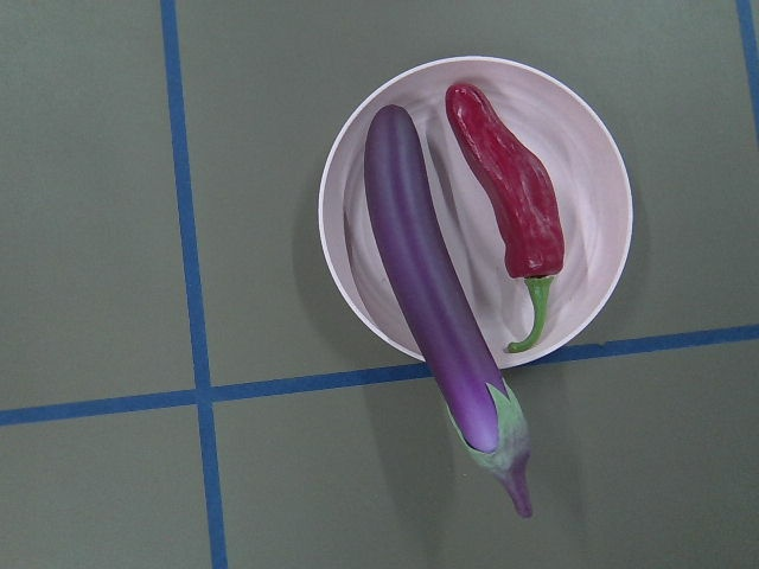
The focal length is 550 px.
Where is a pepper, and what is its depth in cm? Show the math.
Position in the image: (512, 174)
Edges: (486, 96), (544, 320)
Size in pixels = sqrt((544 - 486)^2 + (320 - 96)^2) = 231 px
True size ≈ 14.9 cm
Depth = focal length * true size / size in pixels = 550 * 14.9 / 231 = 35.5 cm
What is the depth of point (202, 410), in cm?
36.6
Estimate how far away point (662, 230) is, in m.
0.380
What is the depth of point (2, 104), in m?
0.374
